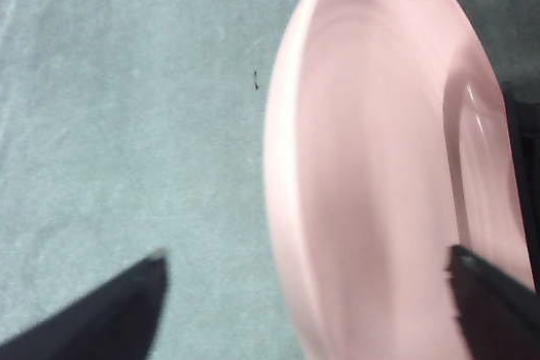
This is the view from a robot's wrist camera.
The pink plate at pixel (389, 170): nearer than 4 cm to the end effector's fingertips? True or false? false
